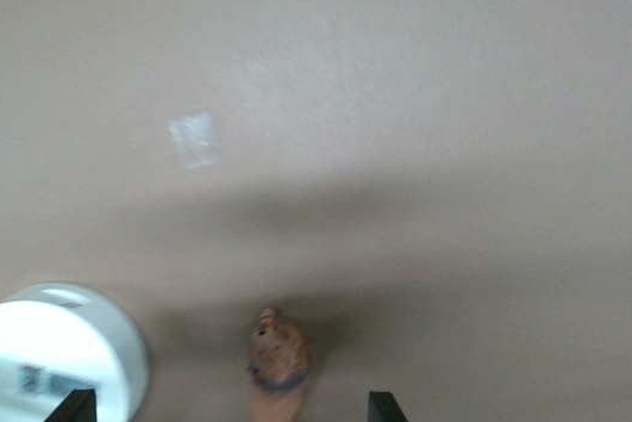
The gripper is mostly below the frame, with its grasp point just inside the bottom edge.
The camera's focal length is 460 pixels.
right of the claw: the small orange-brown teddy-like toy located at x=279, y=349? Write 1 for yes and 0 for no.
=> 1
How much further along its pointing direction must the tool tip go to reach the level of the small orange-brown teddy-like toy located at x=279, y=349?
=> roughly 6.4 cm
